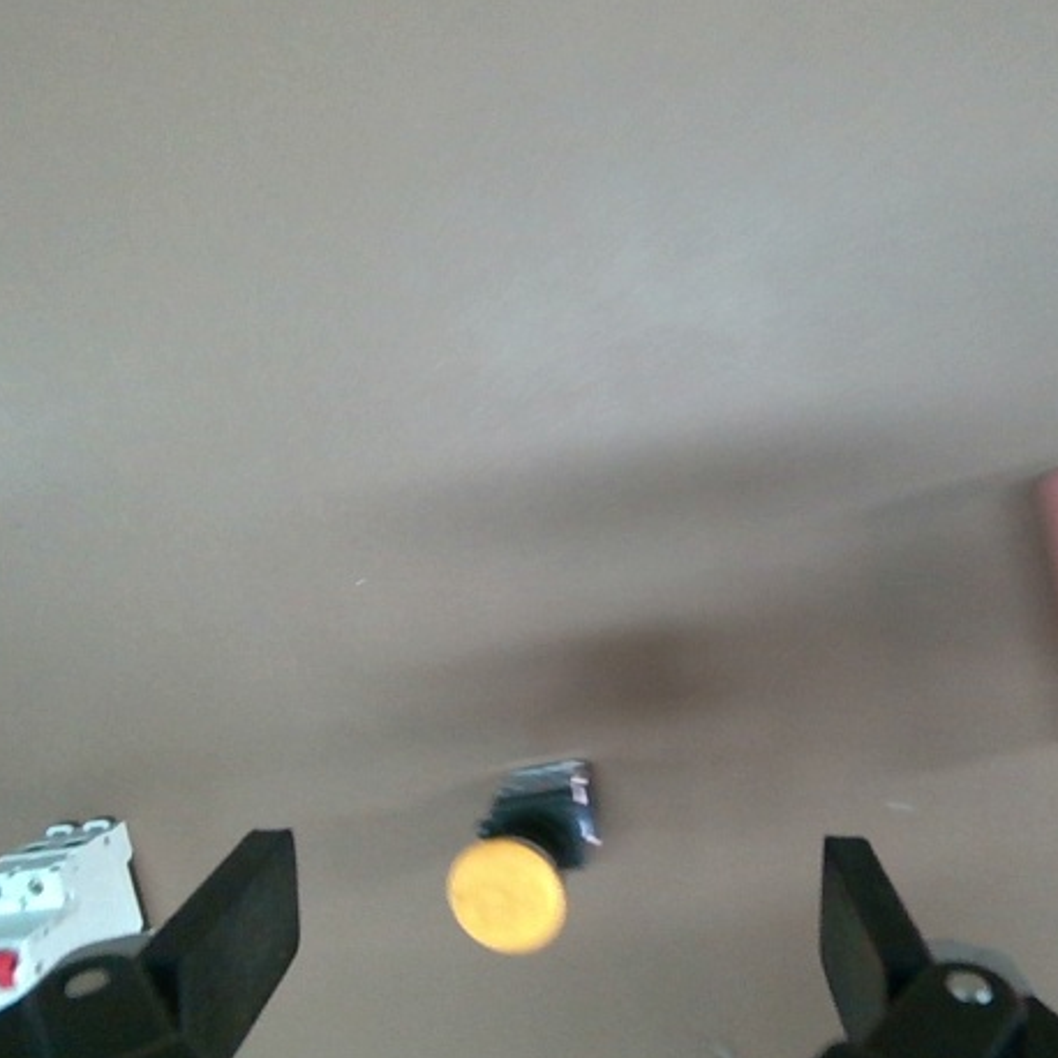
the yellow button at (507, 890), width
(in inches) Approx. 1.5 inches
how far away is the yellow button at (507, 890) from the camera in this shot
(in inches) Approx. 11.6 inches
